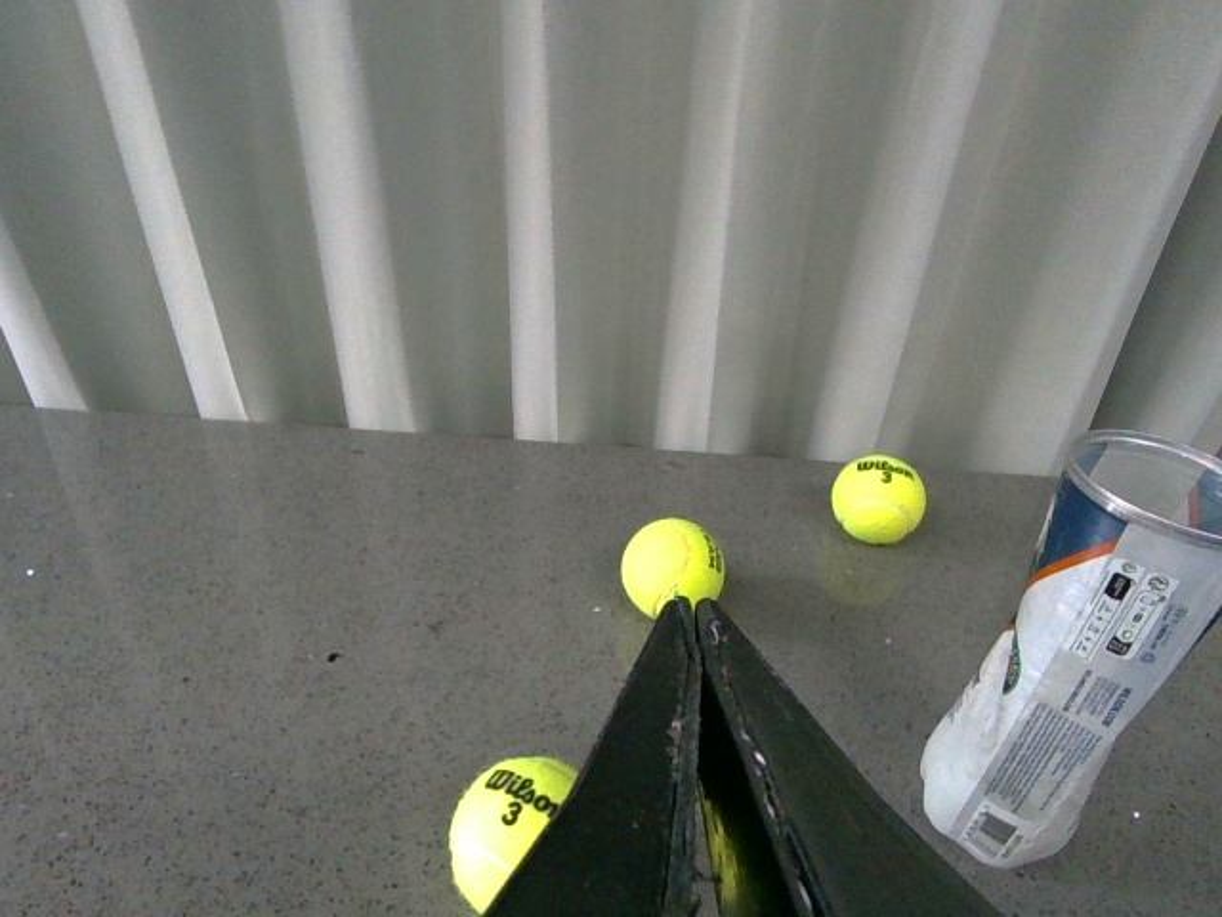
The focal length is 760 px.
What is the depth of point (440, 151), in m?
0.596
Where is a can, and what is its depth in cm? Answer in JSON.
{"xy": [1070, 640], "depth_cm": 29.5}
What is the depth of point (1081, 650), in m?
0.292
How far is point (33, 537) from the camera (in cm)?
54.5
